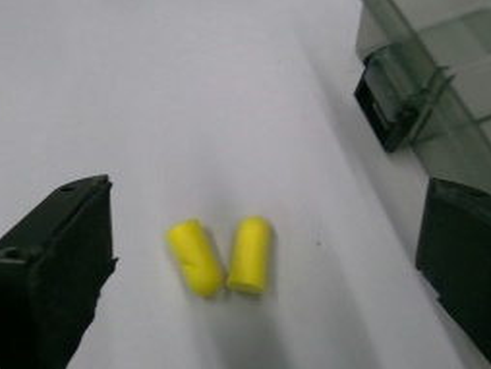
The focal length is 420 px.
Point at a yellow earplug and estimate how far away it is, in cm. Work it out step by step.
Pixel: (186, 234)
Edges: (180, 225), (212, 295)
Size in the image = √((212 − 180)² + (295 − 225)²) = 77 px
True size ≈ 2.5 cm
Depth = focal length × true size / size in the image = 420 × 2.5 / 77 = 13.6 cm
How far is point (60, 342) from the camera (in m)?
0.071
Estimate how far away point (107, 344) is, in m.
0.140
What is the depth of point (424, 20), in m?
0.170
